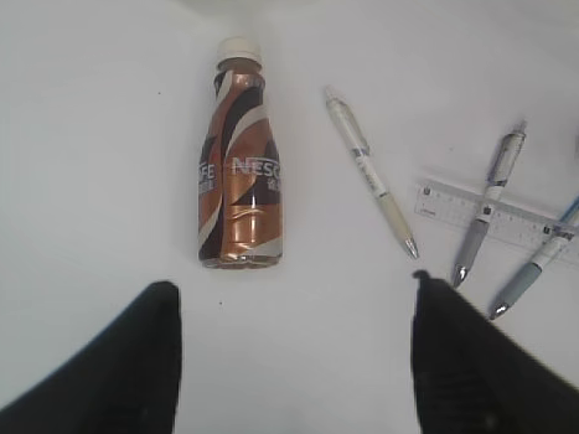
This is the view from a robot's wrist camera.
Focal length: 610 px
Question: For alignment with the coffee at pixel (239,177), would you move the gripper left or right?
Answer: The answer is left.

Question: How far does the hand need to go straight ahead to be even with the coffee at pixel (239,177)?
Answer: Around 0.269 meters to go.

